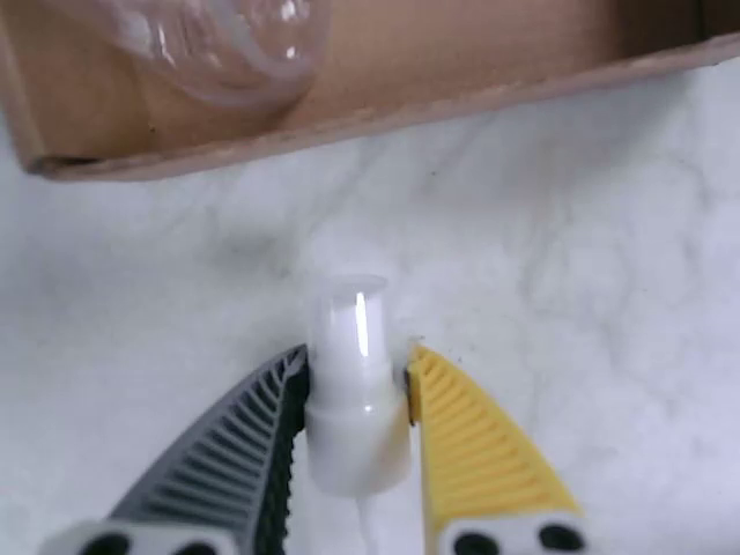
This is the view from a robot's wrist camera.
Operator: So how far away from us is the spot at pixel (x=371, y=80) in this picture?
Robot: It's 14.2 cm away.
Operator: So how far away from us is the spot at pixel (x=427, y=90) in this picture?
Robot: It's 14.3 cm away.
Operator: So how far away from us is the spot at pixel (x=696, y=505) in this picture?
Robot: It's 16.6 cm away.
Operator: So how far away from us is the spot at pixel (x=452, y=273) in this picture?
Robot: It's 15.2 cm away.
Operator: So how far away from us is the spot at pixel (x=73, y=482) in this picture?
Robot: It's 14.9 cm away.
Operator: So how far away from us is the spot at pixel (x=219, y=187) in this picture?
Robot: It's 14.5 cm away.
